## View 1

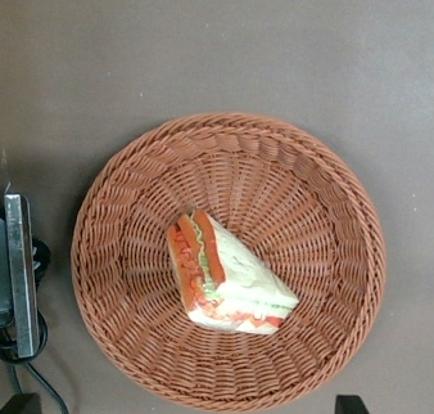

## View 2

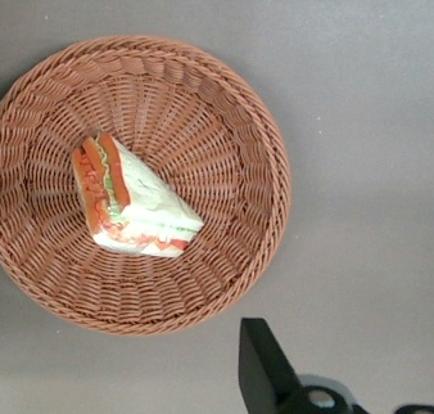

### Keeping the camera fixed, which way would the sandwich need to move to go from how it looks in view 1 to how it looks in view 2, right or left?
Left

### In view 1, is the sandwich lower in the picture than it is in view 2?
Yes

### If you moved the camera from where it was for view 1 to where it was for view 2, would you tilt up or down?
Down

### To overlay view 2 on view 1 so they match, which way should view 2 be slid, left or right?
Right

